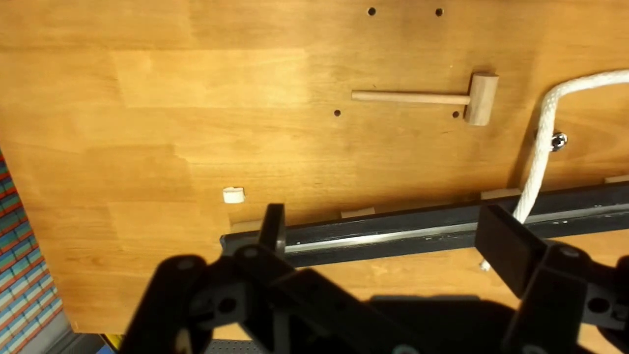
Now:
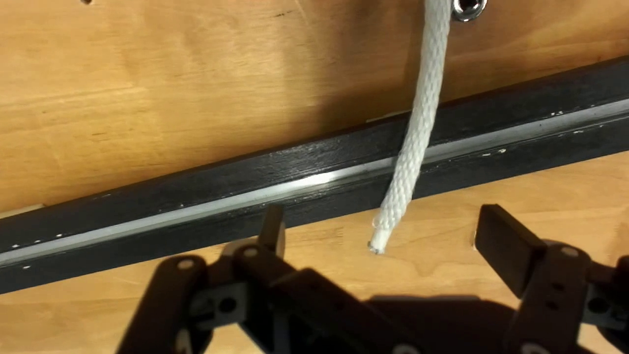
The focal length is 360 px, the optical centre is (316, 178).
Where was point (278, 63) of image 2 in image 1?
[436, 156]
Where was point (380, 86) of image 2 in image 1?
[493, 174]
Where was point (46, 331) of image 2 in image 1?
hidden
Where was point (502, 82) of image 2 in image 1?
[565, 179]
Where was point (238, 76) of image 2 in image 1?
[410, 160]
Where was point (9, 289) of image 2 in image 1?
hidden
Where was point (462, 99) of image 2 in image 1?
[546, 192]
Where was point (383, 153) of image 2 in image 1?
hidden
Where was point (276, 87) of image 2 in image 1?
[431, 169]
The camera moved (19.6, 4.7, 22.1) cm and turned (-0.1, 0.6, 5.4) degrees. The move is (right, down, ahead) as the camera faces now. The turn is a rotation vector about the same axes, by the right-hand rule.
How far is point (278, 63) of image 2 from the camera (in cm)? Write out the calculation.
Same point in image 1: (436, 156)
Lens distortion: small
Without the rotation = (436, 156) rotated by (0.1, -0.6, -5.4) degrees = (429, 144)
Disparity in x = 429 − 278 = 151 px
Pixels from centre = 429 − 316 = 113 px
Depth = (focal length × move right − pixels from centre × move ahead) / disparity = (360 × 19.6 − 113 × 22.1) / 151 = (7056 − 2497.3) / 151 = 4558.7 / 151 = 30.2 cm
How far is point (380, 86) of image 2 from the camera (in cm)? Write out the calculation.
Same point in image 1: (493, 174)
Lens distortion: small
Without the rotation = (493, 174) rotated by (0.1, -0.6, -5.4) degrees = (487, 157)
Disparity in x = 487 − 380 = 107 px
Pixels from centre = 487 − 316 = 171 px
Depth = (focal length × move right − pixels from centre × move ahead) / disparity = (360 × 19.6 − 171 × 22.1) / 107 = (7056 − 3779.1) / 107 = 3276.9 / 107 = 30.6 cm
